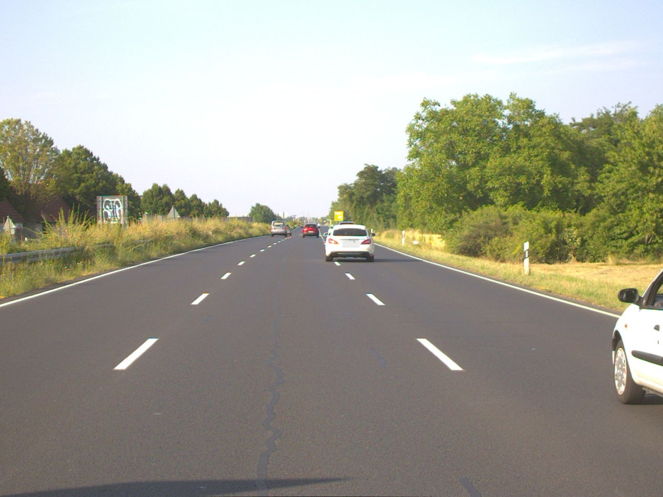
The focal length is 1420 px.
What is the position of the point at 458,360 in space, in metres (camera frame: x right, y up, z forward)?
(1.42, -1.25, 15.89)

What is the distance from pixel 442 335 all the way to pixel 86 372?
6292 mm

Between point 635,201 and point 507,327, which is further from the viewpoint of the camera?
point 635,201

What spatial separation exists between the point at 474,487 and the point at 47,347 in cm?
997

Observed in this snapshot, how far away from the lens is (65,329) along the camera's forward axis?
20.4 meters

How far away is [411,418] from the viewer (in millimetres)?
11248

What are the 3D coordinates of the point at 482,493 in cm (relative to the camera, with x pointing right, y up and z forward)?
(87, -140, 820)

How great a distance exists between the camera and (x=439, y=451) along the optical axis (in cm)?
981

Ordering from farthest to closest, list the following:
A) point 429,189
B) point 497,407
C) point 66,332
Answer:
point 429,189, point 66,332, point 497,407

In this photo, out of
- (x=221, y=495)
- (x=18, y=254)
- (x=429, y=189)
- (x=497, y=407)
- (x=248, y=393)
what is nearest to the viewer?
(x=221, y=495)

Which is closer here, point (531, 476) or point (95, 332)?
point (531, 476)

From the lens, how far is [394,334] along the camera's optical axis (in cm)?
1943

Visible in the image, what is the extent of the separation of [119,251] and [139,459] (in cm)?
4066

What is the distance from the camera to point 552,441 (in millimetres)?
10188

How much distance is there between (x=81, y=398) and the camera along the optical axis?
41.0ft

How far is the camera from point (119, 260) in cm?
4652

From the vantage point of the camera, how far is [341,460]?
9.30 metres

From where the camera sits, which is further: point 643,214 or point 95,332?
point 643,214

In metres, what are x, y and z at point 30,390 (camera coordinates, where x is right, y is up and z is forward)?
(-2.79, -1.32, 13.15)

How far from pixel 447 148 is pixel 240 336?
6032 cm

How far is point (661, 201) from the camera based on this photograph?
65702 mm

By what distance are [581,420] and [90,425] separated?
3.84 m

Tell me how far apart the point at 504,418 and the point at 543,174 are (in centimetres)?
6740
